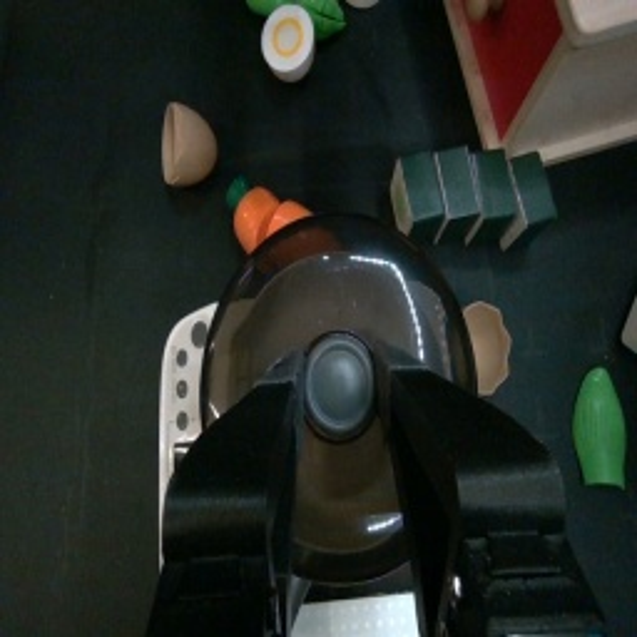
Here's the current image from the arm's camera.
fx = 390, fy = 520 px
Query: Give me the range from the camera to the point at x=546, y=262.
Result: The depth is 279 mm.
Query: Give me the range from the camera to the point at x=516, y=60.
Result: The depth is 247 mm.
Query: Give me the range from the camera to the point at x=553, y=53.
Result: The depth is 213 mm.
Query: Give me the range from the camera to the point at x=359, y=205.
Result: The depth is 289 mm.
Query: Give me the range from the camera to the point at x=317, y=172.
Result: The depth is 294 mm.
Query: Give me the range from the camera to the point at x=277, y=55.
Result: The depth is 286 mm.
